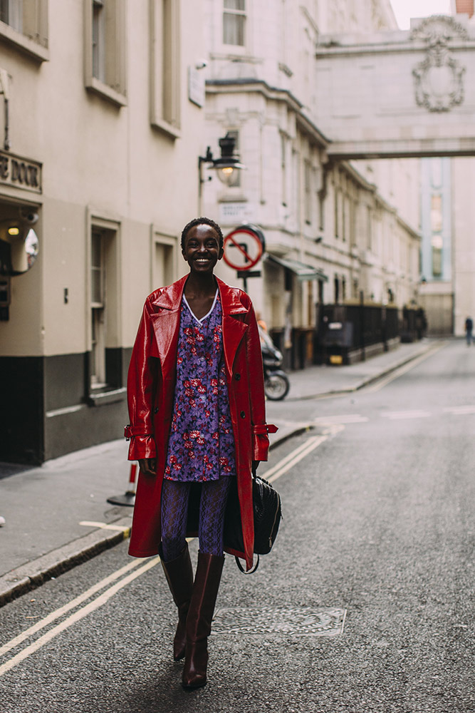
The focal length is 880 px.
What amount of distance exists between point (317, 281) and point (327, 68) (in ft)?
25.2

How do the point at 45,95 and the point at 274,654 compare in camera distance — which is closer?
the point at 274,654

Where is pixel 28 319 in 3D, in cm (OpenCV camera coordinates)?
(-230, -40, 969)

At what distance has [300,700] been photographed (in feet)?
12.5

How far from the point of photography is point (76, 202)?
1057 cm

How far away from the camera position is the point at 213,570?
4.02 metres

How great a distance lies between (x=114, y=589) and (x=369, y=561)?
179cm

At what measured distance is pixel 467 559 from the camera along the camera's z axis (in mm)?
6129

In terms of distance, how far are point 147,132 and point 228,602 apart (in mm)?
9036

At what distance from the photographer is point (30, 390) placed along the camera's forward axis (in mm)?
9664

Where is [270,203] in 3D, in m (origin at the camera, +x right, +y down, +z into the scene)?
(0.96, -4.39, 25.27)

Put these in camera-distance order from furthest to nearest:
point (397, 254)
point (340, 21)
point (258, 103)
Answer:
1. point (397, 254)
2. point (340, 21)
3. point (258, 103)

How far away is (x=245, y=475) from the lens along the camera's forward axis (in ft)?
13.1

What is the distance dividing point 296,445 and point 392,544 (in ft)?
18.9

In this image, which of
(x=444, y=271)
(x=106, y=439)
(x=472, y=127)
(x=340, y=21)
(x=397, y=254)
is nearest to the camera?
(x=106, y=439)

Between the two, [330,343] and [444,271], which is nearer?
[330,343]

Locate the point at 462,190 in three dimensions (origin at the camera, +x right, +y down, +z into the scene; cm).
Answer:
(2008, -1484, 7850)

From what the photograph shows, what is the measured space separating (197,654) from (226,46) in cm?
2289

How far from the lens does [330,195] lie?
35562mm

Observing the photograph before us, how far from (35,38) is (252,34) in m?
16.6

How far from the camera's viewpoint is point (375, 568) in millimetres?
5922

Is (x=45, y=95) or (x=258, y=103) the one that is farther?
(x=258, y=103)

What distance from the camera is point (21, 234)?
9.50 meters
